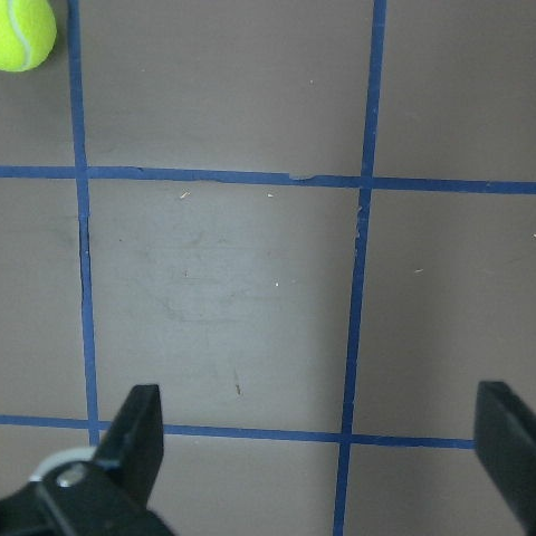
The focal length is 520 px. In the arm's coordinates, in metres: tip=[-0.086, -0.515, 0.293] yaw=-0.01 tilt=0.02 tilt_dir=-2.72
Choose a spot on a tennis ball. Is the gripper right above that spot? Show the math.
Tennis ball: pixel (9, 34)
Spot straight below the gripper: (308, 238)
Gap right in the image ≈ -0.206 m
Gap up in the image ≈ 0.154 m
Image right, in the arm's axes = (cos(yaw), sin(yaw)) = (cos(-0.01), sin(-0.01)) = (1.000, -0.010)
Image up, in the arm's axes = (-sin(yaw), cos(yaw)) = (0.010, 1.000)
Move = gap right * image right + gap up * image up = -0.206 * (1.000, -0.010) + 0.154 * (0.010, 1.000) = (-0.204, 0.156) m
Goal = tip + move = (-0.086, -0.515) + (-0.204, 0.156) = (-0.290, -0.359) m
Distance to move = sqrt((-0.204)^2 + 0.156^2) = 0.257 m
Lined up (within 0.02 m)? 0.257 >= 0.02, so no
